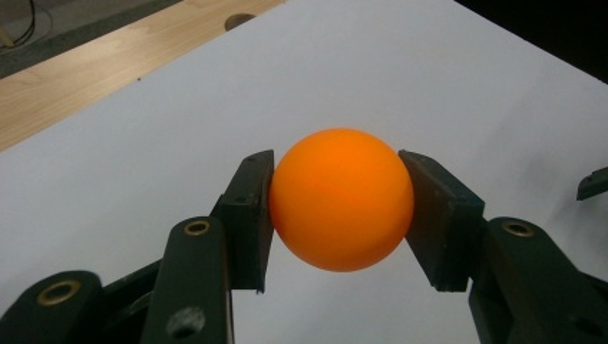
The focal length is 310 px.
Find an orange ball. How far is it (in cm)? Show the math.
Pixel: (340, 187)
Edge pixels: (270, 199), (413, 199)
Span in pixels = 413 − 270 = 143 px
True span ≈ 4.1 cm
Distance = focal length × true span / span in pixels = 310 × 4.1 / 143 = 8.9 cm
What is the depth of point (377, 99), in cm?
32.1
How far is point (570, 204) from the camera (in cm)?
28.6
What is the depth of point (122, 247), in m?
0.222
